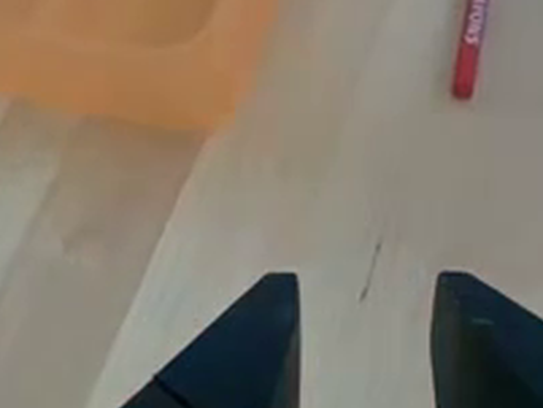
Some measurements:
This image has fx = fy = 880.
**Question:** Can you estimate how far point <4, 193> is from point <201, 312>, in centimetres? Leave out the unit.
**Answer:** 9.1

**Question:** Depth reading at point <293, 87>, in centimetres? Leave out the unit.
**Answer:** 33.1

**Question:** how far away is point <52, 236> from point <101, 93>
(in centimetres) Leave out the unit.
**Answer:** 5.5

